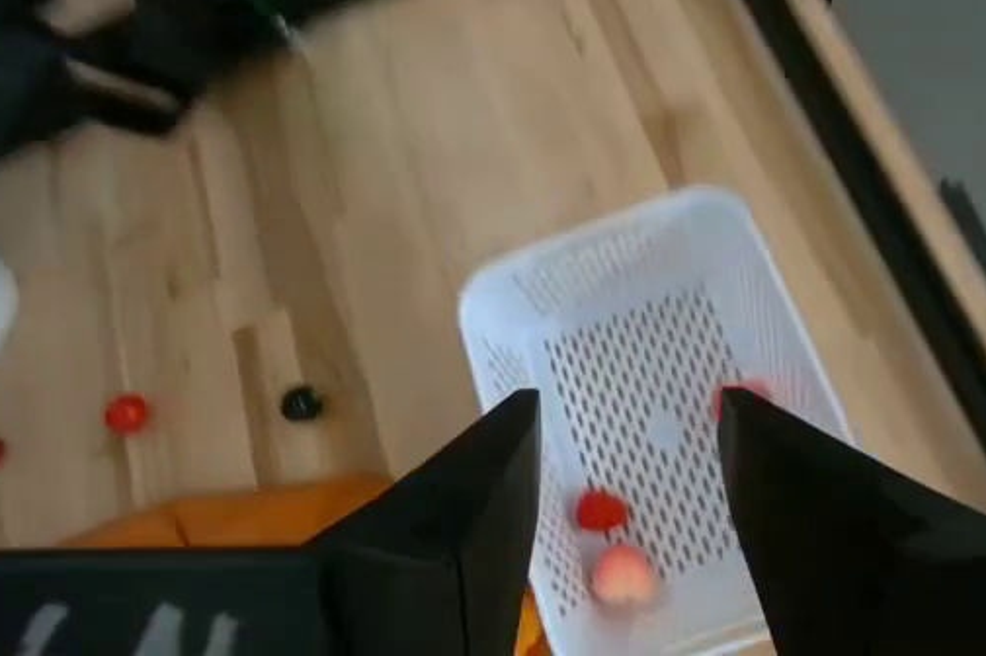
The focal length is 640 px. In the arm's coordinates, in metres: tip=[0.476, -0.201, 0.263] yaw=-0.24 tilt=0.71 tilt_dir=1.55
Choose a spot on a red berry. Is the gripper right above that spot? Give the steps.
Red berry: pixel (602, 510)
Spot straight below the gripper: (687, 488)
Error right in the picture ≈ -0.047 m
Error up in the picture ≈ -0.011 m
Picture right, in the arm's axes = (cos(yaw), sin(yaw)) = (cos(-0.24), sin(-0.24)) = (0.971, -0.238)
Picture up, in the arm's axes = (-sin(yaw), cos(yaw)) = (0.238, 0.971)
Move = error right × picture right + error up × picture up = -0.047 × (0.971, -0.238) + (-0.011) × (0.238, 0.971) = (-0.048, 0.001) m
New position = tip + move = (0.476, -0.201) + (-0.048, 0.001) = (0.428, -0.200) m
Length of the move = √((-0.048)² + 0.001²) = 0.048 m
Lined up (within 0.02 m)? 0.048 ≥ 0.02, so no
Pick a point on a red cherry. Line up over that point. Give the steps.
Red cherry: pixel (129, 409)
Spot straight below the gripper: (687, 488)
Error right in the picture ≈ -0.355 m
Error up in the picture ≈ 0.051 m
Picture right, in the arm's axes = (cos(yaw), sin(yaw)) = (cos(-0.24), sin(-0.24)) = (0.971, -0.238)
Picture up, in the arm's axes = (-sin(yaw), cos(yaw)) = (0.238, 0.971)
Move = error right × picture right + error up × picture up = -0.355 × (0.971, -0.238) + 0.051 × (0.238, 0.971) = (-0.333, 0.134) m
New position = tip + move = (0.476, -0.201) + (-0.333, 0.134) = (0.143, -0.067) m
Length of the move = √((-0.333)² + 0.134²) = 0.359 m
Already lined up (within 0.02 m)? 0.359 ≥ 0.02, so no
